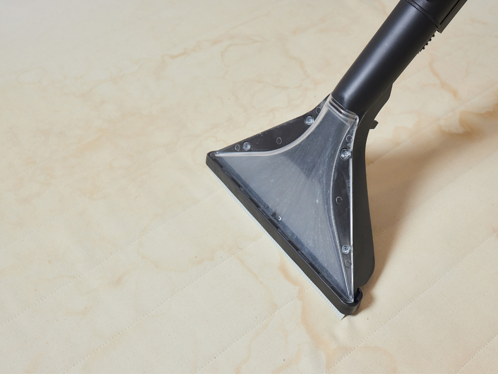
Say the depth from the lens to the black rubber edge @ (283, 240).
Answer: About 68.6 centimetres from the camera.
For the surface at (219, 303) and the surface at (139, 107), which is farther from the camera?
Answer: That would be the surface at (139, 107).
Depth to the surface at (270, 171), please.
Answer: Its depth is about 71.1 centimetres.
